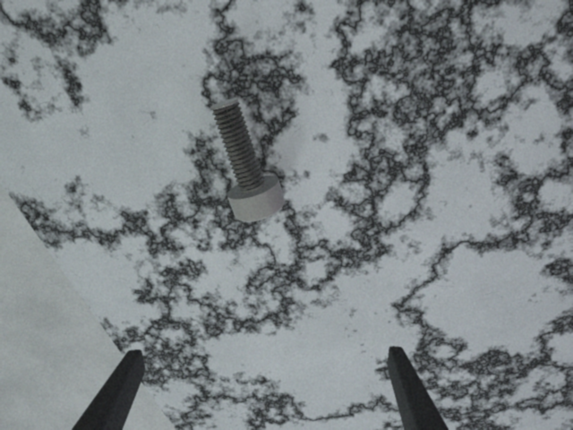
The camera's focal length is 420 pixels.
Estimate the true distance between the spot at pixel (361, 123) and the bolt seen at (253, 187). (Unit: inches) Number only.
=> 2.8
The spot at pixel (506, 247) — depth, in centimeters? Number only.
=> 26.5
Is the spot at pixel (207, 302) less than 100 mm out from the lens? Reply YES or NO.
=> NO
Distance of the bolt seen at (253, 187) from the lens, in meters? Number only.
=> 0.229
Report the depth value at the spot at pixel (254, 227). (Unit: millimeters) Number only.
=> 264
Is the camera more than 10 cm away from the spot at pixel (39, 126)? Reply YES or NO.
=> YES
